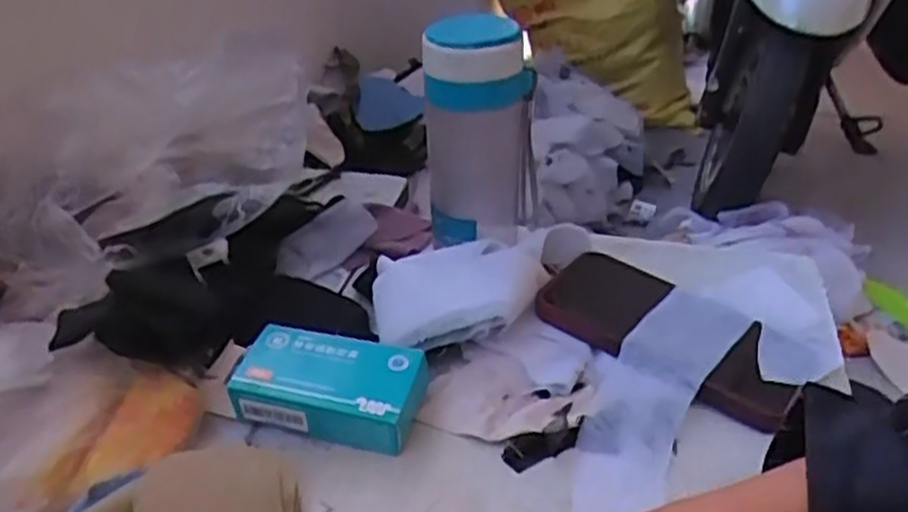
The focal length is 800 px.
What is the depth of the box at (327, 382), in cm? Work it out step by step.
Edge pixels: (235, 366), (419, 407)
True span ≈ 11.0 cm
Span in the image = √((419 - 235)² + (407 - 366)²) = 189 px
Depth = focal length · true span / span in the image = 800 · 11.0 / 189 = 46.6 cm
